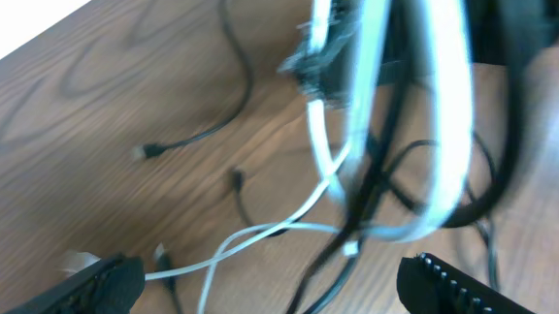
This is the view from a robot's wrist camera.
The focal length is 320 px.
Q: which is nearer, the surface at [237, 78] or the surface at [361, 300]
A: the surface at [361, 300]
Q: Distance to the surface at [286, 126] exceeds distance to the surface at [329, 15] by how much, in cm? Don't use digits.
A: twenty-five centimetres
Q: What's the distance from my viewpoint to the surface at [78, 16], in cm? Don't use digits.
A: forty-two centimetres
